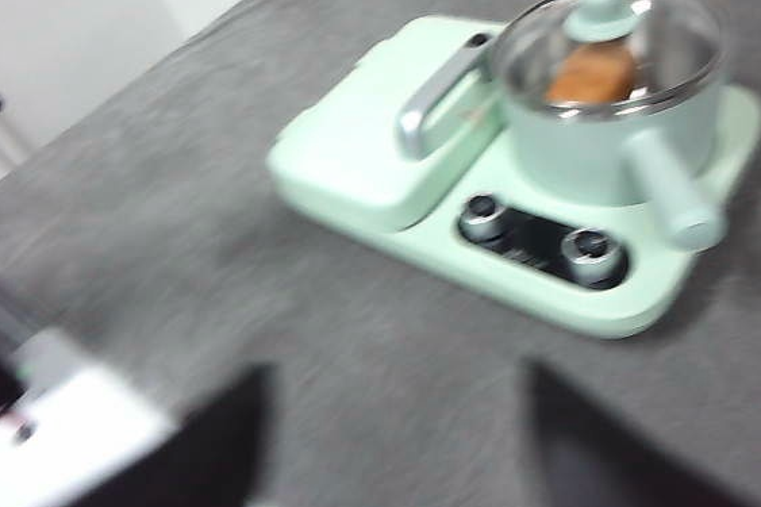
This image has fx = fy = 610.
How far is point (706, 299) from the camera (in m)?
0.435
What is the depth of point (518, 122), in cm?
44.2
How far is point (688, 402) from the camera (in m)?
0.391
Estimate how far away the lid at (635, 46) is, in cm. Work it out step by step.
Actual span ≈ 15.3 cm
Endpoints: (495, 46), (725, 46)
Apparent span = 725 - 495 = 230 px
Depth = focal length × actual span / apparent span = 610 × 15.3 / 230 = 40.6 cm
